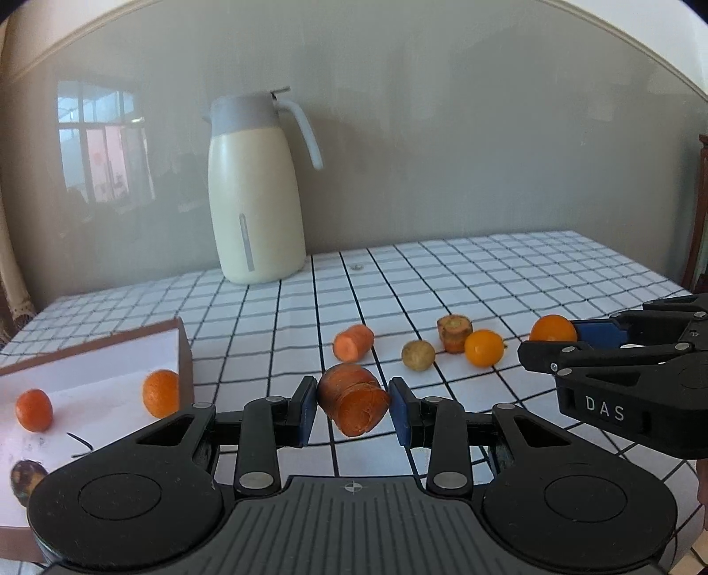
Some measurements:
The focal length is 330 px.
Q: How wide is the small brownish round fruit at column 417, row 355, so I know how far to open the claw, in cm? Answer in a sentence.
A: The small brownish round fruit at column 417, row 355 is approximately 2.8 cm in width.
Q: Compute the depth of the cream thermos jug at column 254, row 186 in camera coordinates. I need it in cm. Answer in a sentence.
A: Seen from the camera, the cream thermos jug at column 254, row 186 lies at a depth of 39.4 cm.
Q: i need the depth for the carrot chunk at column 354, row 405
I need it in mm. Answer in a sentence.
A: The estimated depth of the carrot chunk at column 354, row 405 from the camera is 131 mm.
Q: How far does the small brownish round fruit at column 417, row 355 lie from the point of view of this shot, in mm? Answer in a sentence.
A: From the viewpoint of this photo, the small brownish round fruit at column 417, row 355 is 258 mm away.
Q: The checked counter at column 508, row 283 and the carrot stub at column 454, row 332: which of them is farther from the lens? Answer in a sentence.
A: Of the checked counter at column 508, row 283 and the carrot stub at column 454, row 332, the more remote from the camera is the checked counter.
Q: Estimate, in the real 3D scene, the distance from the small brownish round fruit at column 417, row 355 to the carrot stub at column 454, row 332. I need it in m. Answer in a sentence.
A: The small brownish round fruit at column 417, row 355 and the carrot stub at column 454, row 332 sit about 0.044 m from each other.
